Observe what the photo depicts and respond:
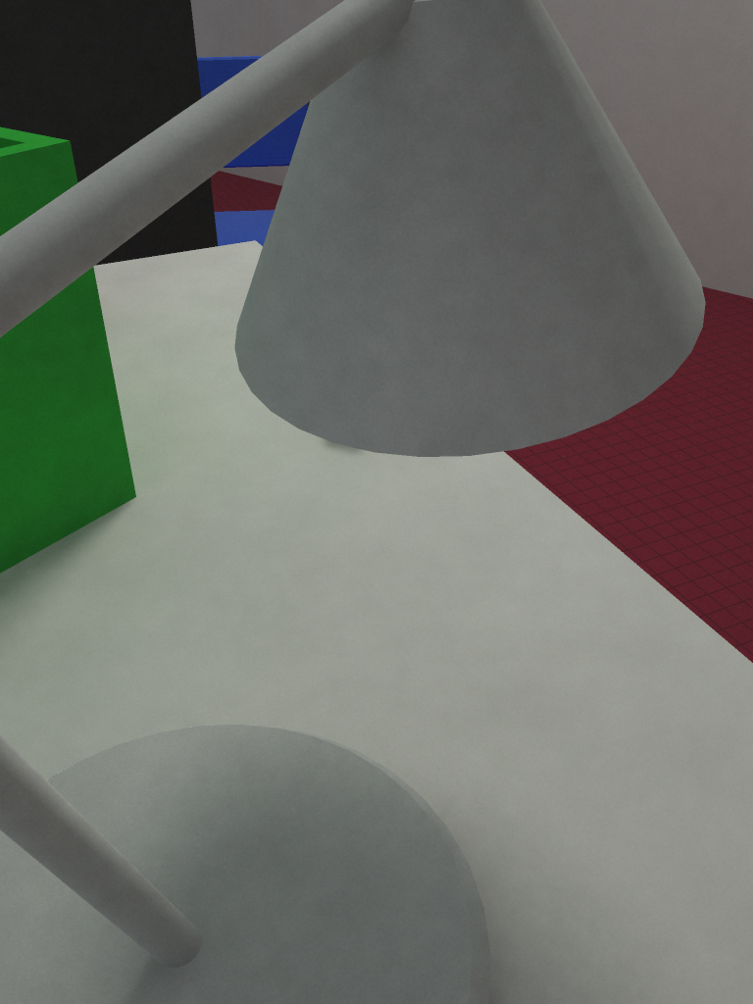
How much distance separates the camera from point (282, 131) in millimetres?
2493

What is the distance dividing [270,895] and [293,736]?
5.9cm

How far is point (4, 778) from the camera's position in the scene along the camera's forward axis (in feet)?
0.559

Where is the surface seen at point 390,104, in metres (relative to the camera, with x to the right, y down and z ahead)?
(0.003, -0.091, 0.215)

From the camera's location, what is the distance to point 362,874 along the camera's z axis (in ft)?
0.880

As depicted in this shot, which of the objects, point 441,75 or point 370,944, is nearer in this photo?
point 441,75

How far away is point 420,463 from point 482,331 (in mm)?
270

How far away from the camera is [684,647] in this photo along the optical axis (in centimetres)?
37.2

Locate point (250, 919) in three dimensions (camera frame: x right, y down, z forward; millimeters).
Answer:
(-34, 114, 257)

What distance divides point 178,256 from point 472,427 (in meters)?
0.612

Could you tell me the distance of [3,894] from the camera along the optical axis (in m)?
0.265

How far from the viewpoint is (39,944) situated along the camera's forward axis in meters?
0.252

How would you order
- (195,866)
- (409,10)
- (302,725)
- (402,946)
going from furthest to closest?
(302,725)
(195,866)
(402,946)
(409,10)

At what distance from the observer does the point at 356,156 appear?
0.223 metres

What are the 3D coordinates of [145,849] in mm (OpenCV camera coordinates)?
(-68, 102, 276)

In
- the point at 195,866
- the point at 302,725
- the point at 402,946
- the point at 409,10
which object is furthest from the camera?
the point at 302,725

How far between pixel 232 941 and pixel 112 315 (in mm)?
516

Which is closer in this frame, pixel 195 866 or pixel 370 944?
pixel 370 944

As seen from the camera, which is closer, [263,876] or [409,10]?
[409,10]

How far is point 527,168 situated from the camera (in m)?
0.218

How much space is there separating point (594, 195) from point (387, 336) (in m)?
0.060

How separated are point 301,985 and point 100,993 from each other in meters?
0.051

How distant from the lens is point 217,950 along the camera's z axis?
250 millimetres
